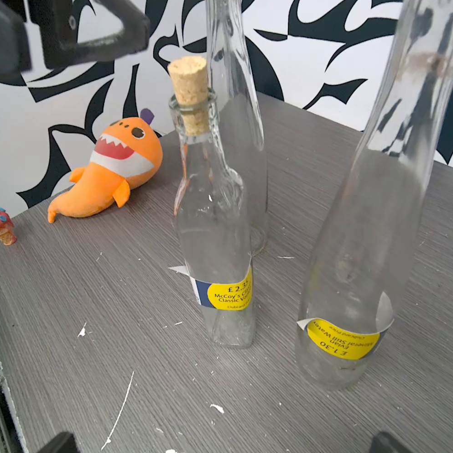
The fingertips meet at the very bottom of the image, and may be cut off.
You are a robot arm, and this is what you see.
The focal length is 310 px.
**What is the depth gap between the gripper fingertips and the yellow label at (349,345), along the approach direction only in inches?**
5.0 in

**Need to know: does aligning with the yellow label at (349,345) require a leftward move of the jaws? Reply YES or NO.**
NO

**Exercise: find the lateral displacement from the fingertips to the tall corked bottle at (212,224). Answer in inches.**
0.5 in left

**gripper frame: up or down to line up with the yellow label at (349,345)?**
down

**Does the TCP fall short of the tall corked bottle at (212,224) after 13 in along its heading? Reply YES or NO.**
NO

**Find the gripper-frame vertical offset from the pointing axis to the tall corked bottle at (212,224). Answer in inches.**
0.6 in up

